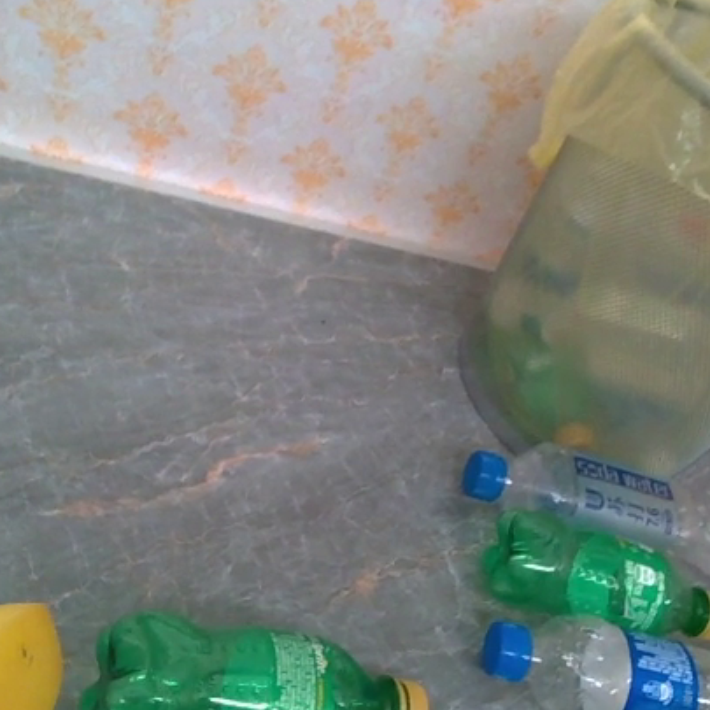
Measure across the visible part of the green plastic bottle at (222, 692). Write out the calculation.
Actual span ≈ 16.1 cm
Edges: (89, 687), (427, 702)
Span in the image = sqrt((427 - 89)^2 + (702 - 687)^2) = 338 px
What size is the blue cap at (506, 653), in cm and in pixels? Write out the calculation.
Actual span ≈ 3.0 cm
Edges: (501, 677), (515, 622)
Span in the image = sqrt((515 - 501)^2 + (677 - 622)^2) = 57 px
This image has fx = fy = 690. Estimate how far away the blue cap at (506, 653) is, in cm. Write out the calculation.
Distance from the camera = focal length * actual span / span in the image = 690 * 3.0 / 57 = 36.3 cm
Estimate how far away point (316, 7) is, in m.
0.532
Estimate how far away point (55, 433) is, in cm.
40.3
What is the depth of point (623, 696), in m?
0.368
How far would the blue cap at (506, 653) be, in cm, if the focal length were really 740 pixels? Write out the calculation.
Distance from the camera = focal length * actual span / span in the image = 740 * 3.0 / 57 = 38.9 cm
